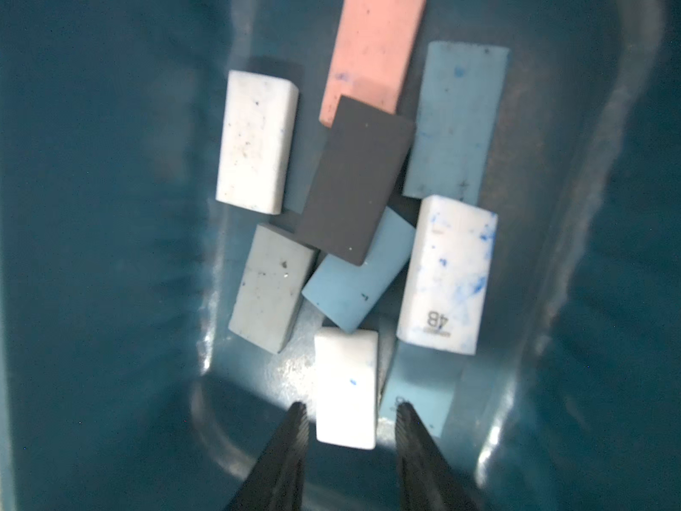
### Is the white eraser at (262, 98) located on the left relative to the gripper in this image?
yes

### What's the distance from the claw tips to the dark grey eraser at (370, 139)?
8.4 cm.

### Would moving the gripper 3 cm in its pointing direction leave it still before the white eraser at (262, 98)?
yes

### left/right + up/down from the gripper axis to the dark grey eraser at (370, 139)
It's 0.4 cm right and 7.8 cm up.

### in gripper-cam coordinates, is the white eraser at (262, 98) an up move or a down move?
Camera frame says up.

